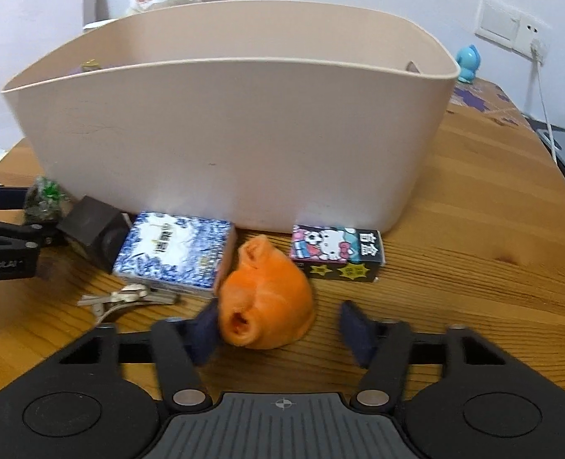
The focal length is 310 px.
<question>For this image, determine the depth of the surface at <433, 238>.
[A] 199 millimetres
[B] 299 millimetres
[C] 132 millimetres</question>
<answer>[A]</answer>
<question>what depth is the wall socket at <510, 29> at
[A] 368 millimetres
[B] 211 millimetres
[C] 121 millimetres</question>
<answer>[A]</answer>
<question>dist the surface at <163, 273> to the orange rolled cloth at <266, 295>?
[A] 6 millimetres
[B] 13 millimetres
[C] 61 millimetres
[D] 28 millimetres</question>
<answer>[C]</answer>
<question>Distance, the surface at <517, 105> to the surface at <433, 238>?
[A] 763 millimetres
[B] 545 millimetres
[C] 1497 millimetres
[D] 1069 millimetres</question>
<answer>[B]</answer>
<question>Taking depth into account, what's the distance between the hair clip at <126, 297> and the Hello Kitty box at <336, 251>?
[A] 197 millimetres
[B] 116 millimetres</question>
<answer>[B]</answer>
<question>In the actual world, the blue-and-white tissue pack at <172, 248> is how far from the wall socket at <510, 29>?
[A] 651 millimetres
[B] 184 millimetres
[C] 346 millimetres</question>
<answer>[A]</answer>
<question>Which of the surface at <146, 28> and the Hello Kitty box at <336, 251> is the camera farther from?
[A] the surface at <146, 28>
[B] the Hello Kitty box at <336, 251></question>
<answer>[A]</answer>
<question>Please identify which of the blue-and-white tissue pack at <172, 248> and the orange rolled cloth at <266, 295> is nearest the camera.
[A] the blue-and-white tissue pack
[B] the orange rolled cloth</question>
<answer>[B]</answer>
